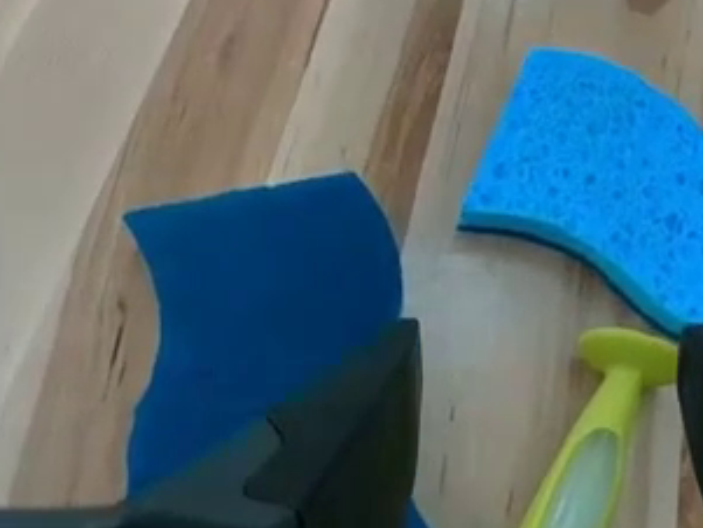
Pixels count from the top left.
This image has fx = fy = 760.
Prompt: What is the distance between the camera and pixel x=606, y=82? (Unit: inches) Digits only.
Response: 9.2

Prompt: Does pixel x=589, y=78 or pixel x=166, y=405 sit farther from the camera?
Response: pixel x=589, y=78

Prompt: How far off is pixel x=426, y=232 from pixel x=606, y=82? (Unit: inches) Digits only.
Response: 3.0

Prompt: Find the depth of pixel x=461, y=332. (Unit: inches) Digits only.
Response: 8.7

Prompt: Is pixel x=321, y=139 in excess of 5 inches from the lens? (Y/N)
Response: Y.

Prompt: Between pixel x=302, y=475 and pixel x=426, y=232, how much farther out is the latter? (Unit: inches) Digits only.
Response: 6.6

